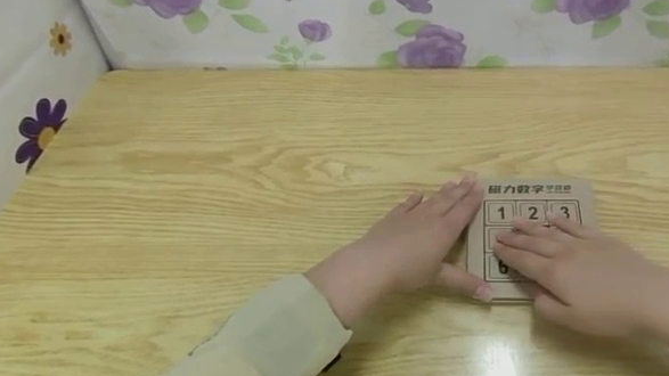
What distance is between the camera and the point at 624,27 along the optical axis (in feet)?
1.794

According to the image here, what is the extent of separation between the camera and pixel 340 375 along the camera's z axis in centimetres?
45.9

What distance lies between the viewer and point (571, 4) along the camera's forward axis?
0.532 m

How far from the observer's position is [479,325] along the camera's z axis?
0.459 m

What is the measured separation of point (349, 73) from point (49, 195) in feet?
1.082

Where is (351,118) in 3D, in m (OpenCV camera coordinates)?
(0.019, -0.086, 0.627)

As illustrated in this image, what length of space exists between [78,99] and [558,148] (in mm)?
540

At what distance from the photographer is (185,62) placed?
708 mm

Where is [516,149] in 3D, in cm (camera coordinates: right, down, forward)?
(18.5, -4.1, 55.2)

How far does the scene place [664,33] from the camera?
543 mm

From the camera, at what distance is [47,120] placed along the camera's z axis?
0.666 metres

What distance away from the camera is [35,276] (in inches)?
22.66

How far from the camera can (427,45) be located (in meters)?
0.618

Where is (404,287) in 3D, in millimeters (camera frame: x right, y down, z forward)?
(52, 80, 421)
